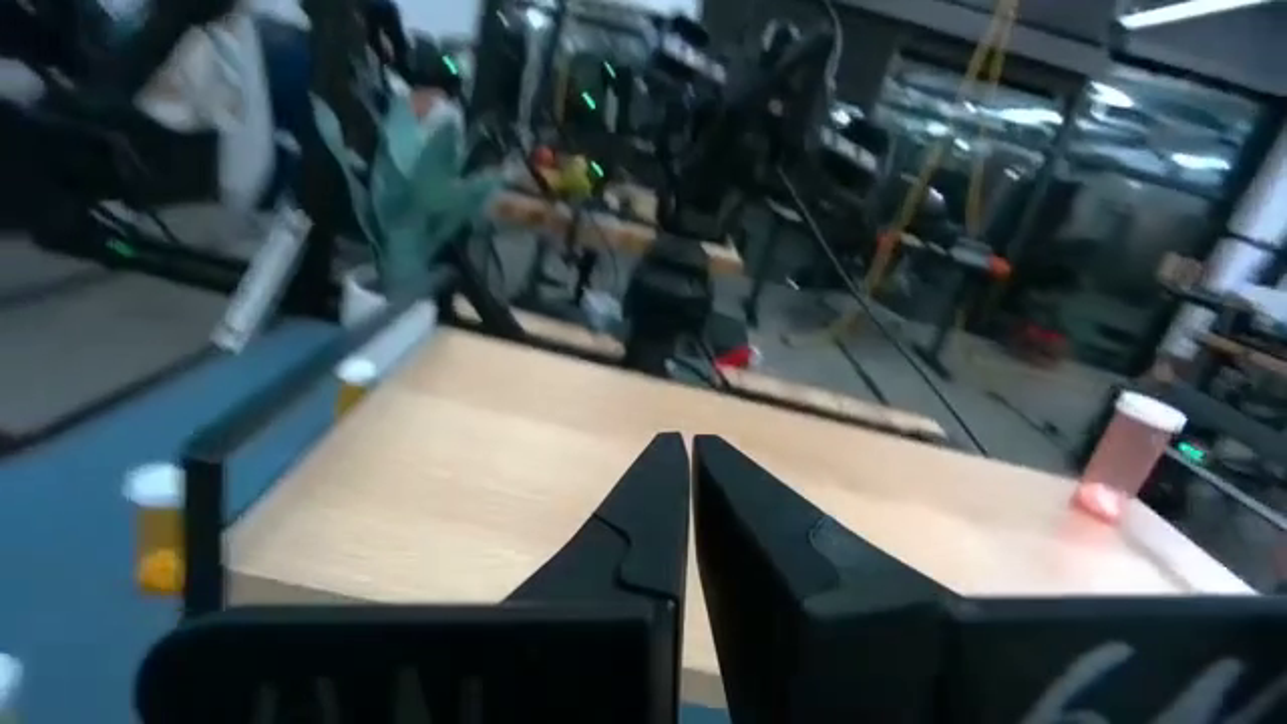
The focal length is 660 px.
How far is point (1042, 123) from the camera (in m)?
3.983
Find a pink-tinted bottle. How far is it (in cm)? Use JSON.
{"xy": [1147, 423], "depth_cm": 30.7}
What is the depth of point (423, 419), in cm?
25.4
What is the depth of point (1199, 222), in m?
3.944
